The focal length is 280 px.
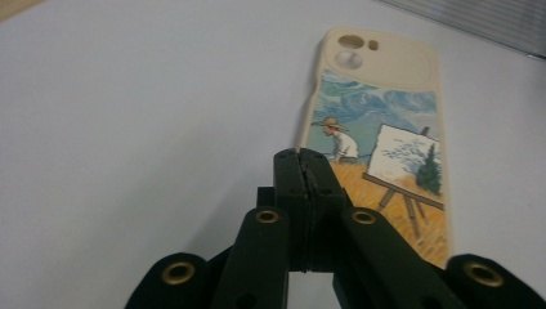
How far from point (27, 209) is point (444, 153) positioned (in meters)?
0.227

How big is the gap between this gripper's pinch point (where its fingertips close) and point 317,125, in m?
0.060

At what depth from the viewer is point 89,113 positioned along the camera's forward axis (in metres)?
0.176

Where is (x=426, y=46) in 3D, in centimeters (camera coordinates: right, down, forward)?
(11.5, -8.1, 20.8)

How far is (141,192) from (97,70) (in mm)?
106

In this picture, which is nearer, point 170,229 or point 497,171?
point 170,229

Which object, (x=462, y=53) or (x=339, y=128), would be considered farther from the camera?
(x=462, y=53)

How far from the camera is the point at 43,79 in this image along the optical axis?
18.9cm

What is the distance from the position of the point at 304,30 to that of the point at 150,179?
16.6 centimetres

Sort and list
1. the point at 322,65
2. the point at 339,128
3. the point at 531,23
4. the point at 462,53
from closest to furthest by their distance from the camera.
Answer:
the point at 339,128 → the point at 322,65 → the point at 462,53 → the point at 531,23

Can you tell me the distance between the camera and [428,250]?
0.129 meters

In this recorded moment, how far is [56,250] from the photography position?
0.133 metres

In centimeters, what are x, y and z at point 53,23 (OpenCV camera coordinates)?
(-17.4, -10.4, 22.0)

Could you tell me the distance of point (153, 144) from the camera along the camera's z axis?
0.545 feet

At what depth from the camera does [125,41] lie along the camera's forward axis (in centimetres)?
21.2

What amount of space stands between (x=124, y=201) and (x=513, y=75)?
0.281 m

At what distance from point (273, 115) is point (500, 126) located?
150 millimetres

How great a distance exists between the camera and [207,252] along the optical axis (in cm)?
13.6

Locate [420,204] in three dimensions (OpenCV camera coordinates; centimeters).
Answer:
(7.5, 2.5, 14.1)

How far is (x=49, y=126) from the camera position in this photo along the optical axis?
0.556 ft

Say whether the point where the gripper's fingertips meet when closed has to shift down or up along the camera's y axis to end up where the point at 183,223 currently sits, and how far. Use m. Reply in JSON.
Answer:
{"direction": "down", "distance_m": 0.028}

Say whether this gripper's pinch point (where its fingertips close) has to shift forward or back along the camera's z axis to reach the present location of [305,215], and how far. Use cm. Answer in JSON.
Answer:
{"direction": "back", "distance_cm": 3.9}

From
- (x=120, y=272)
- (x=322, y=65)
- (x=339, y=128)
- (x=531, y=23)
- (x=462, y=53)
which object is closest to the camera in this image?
(x=120, y=272)

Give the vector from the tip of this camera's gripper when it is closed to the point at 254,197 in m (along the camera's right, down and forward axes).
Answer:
(-0.020, 0.016, 0.037)

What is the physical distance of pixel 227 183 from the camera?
0.155 metres

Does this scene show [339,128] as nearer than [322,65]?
Yes

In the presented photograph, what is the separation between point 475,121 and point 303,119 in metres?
0.116
